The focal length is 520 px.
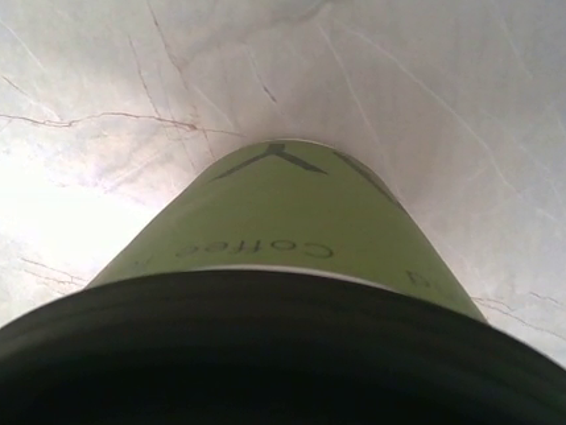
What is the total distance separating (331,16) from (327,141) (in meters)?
0.032

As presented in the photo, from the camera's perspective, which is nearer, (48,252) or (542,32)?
(542,32)

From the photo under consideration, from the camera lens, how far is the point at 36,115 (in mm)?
146

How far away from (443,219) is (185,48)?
8.7 cm

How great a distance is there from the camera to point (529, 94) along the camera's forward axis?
5.51 inches

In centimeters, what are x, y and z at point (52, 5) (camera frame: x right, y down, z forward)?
(-6.1, -5.4, 13.4)

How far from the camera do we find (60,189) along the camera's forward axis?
15.5cm

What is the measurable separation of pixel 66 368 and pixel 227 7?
0.110m

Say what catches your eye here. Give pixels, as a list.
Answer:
- coffee (276, 227)

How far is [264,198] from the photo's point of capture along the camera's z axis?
0.091 metres

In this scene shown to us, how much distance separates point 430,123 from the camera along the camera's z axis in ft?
0.471

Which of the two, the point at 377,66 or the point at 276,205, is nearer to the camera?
the point at 276,205

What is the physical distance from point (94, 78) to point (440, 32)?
0.092 metres

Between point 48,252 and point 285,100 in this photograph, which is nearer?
point 285,100

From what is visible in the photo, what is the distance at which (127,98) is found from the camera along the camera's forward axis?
0.143 m

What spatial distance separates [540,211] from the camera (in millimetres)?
153

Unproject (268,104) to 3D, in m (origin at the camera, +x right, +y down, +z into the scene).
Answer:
(-0.004, -0.029, 0.143)

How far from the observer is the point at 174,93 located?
0.143 metres
